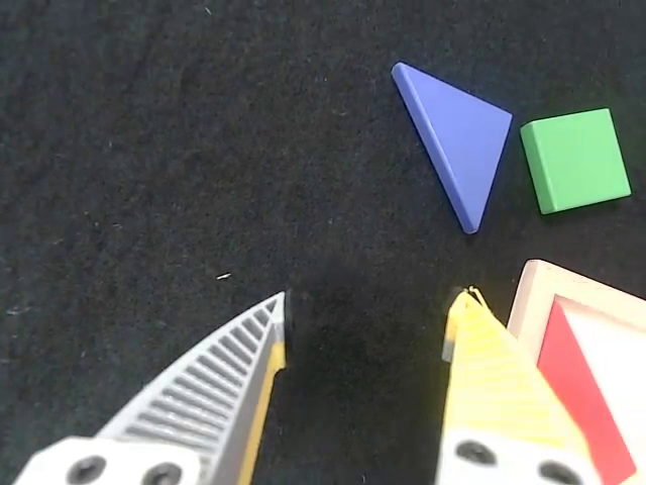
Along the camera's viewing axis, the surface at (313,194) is 15.9 cm out.
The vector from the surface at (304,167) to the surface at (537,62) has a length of 10.5 cm.
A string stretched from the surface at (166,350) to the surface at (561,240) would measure 14.8 cm.
